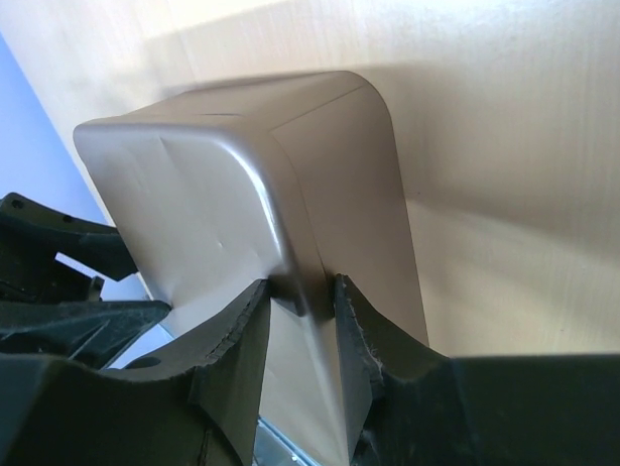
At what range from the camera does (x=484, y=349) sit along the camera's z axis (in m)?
0.17

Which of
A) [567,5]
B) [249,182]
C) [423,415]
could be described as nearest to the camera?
[423,415]

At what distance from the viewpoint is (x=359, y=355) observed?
79 mm

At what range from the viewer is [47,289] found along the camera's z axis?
280mm

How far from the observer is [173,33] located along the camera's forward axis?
9.02 inches

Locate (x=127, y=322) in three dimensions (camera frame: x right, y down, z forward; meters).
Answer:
(-0.119, 0.058, 0.259)

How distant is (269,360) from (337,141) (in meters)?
0.11

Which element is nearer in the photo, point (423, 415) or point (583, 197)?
point (423, 415)

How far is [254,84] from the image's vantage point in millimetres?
191

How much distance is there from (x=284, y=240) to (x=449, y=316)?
0.10 meters

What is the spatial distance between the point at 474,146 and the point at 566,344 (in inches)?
3.13

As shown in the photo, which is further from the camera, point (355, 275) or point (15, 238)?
point (15, 238)

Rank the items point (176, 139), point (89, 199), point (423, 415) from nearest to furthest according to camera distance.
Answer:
point (423, 415) < point (176, 139) < point (89, 199)

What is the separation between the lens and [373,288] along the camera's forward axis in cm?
16.4

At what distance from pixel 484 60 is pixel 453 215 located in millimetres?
57

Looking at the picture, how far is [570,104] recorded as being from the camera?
0.10m

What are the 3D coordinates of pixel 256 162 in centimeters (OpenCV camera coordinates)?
(-1.6, -2.1, 11.9)

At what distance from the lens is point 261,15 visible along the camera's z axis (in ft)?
0.56

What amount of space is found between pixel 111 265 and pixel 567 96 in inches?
12.34

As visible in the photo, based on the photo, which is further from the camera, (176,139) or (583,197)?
(176,139)

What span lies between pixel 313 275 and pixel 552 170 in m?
0.08

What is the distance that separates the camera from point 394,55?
133 millimetres

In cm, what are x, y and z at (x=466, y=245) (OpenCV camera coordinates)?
(6.0, 0.5, 15.1)
